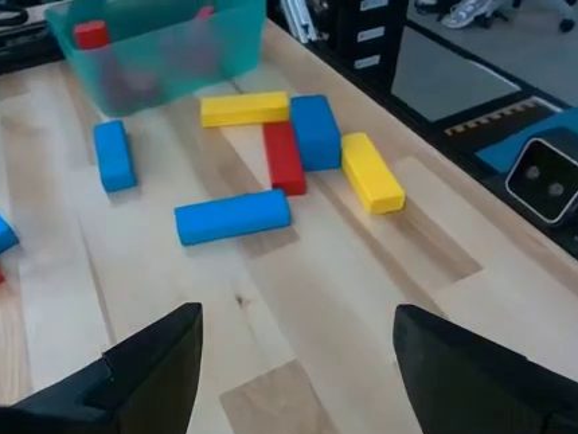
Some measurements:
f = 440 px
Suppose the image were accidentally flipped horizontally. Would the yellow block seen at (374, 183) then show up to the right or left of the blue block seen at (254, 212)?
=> left
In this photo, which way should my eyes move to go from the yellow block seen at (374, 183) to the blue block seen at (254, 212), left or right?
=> left
